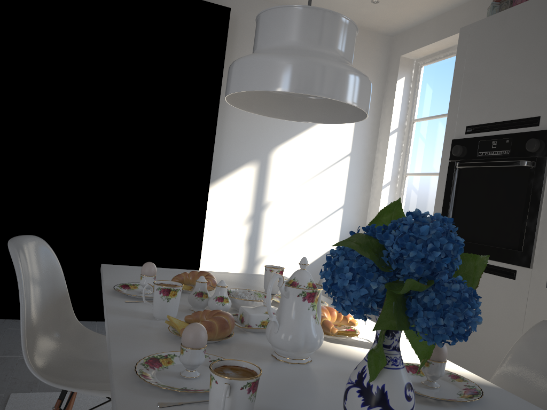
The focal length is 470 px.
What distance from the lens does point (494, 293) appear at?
88.4 inches

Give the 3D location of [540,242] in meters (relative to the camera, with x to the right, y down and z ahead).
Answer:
(1.16, 0.08, 2.05)

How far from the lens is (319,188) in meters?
4.08

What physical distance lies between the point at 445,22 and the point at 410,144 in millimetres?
994

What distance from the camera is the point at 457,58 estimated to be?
8.68ft

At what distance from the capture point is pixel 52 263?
1562 millimetres

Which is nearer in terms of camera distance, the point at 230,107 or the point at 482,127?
the point at 482,127

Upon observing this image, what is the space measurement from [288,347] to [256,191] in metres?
2.93

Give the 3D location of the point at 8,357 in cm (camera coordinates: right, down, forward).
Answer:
(-141, 71, 252)

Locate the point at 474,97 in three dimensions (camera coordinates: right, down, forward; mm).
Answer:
(1060, -665, 2495)

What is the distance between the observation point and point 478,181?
2.41m

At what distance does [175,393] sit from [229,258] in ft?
10.0

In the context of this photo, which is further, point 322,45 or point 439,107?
point 439,107

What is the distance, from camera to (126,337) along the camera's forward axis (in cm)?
106

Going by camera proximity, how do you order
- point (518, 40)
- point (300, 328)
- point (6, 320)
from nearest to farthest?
point (300, 328) < point (518, 40) < point (6, 320)

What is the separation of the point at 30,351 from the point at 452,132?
2.28 metres

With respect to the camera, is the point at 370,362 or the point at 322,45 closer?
the point at 370,362

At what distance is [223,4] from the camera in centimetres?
365

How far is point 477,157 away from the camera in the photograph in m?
2.41

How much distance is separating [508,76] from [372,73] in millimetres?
1983

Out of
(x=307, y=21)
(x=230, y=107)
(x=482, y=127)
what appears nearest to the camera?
(x=307, y=21)

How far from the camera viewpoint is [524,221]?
2.13m

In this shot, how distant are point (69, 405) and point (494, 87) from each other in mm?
2353
